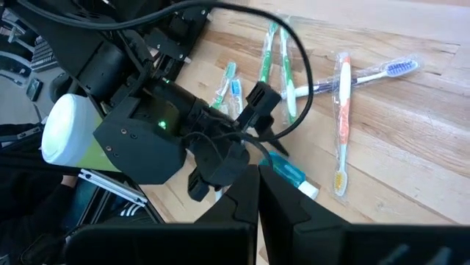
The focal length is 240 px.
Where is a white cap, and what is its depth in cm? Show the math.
Location: (307, 186)
Edges: (300, 184), (316, 195)
Size in pixels = sqrt((316 - 300)^2 + (195 - 184)^2) = 19 px
Actual size ≈ 2.4 cm
Depth = focal length * actual size / size in pixels = 240 * 2.4 / 19 = 30.3 cm
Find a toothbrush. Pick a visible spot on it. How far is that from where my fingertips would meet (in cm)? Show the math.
Where the fingertips would meet: at (258, 174), depth ≈ 10.9 cm
Toothbrush: at (345, 76), depth ≈ 31.4 cm
Ahead = object depth - fingertip depth = 31.4 - 10.9 = 20.5 cm
Right of the fingertips ≈ 13.5 cm
Down from the fingertips ≈ -9.3 cm
Straight-line distance = sqrt(ahead^2 + right^2 + down^2) = sqrt(20.5^2 + 13.5^2 + (-9.3)^2) = 26.2 cm
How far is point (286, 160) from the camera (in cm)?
34.7
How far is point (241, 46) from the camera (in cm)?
46.1
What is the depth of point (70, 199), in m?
1.01
